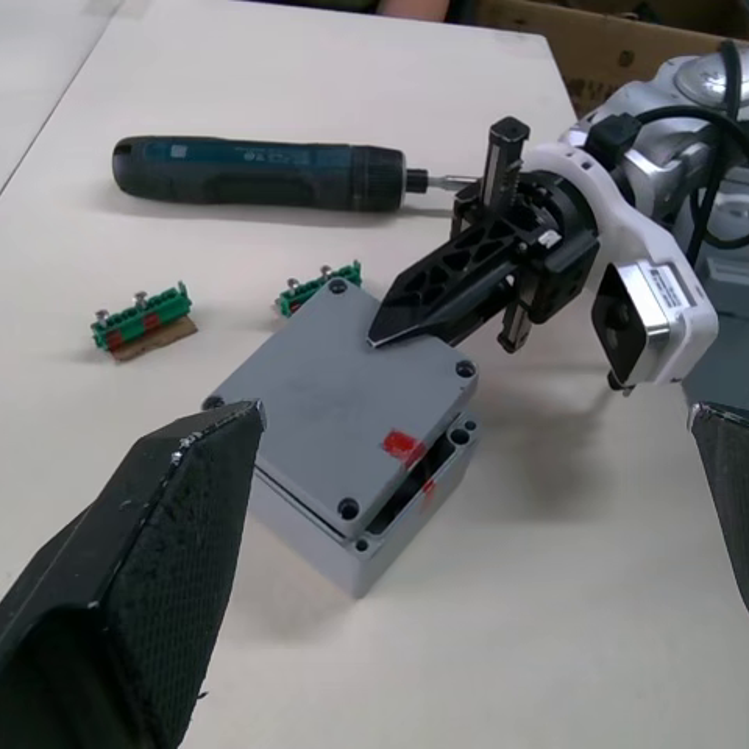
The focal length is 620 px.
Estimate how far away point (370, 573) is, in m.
0.219
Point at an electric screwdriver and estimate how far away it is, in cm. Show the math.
Pixel: (159, 167)
Endpoints: (292, 205), (295, 144)
Apparent size = sqrt((295 - 292)**2 + (205 - 144)**2) = 61 px
Physical size ~ 3.6 cm
Depth = focal length * physical size / apparent size = 620 * 3.6 / 61 = 36.6 cm
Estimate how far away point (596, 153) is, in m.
0.266
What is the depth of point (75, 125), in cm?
42.4
